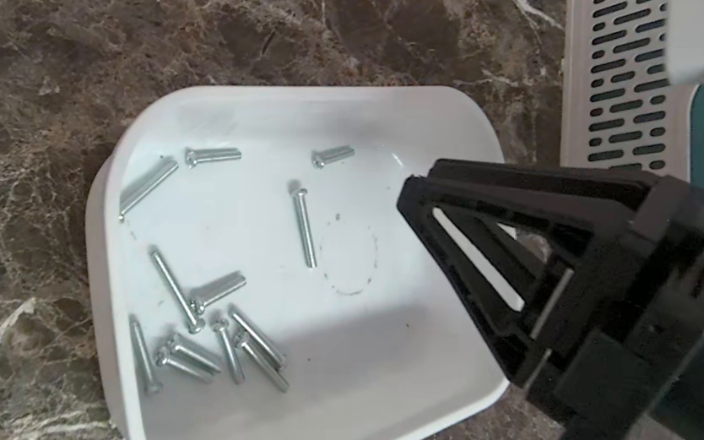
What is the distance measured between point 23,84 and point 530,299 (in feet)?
0.70

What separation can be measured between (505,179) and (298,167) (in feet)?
0.41

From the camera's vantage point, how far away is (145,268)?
0.25 metres

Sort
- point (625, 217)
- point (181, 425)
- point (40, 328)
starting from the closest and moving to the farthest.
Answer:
point (625, 217), point (40, 328), point (181, 425)

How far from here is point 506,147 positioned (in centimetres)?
45.4

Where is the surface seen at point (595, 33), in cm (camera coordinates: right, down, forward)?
(18.9, -14.3, 51.0)

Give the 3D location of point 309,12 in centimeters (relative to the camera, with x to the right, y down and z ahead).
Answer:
(-2.7, -11.4, 33.1)

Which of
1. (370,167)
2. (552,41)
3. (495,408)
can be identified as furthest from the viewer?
(552,41)

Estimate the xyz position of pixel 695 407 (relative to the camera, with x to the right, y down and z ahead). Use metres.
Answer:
(0.093, 0.049, 0.189)

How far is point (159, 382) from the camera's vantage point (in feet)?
0.82

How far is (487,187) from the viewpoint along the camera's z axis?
221 millimetres

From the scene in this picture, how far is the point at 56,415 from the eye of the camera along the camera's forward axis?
223 mm

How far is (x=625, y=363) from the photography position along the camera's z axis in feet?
0.60

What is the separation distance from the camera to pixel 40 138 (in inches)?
8.79

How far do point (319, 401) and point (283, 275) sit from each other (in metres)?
0.07

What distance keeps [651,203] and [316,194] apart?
170 millimetres

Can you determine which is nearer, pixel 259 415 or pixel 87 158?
pixel 87 158

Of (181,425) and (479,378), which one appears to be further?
(479,378)

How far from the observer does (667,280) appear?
0.18 m

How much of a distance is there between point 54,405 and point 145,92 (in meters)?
0.14

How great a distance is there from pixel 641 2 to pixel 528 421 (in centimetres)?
31.3

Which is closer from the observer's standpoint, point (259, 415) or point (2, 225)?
point (2, 225)

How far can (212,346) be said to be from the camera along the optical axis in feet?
0.90
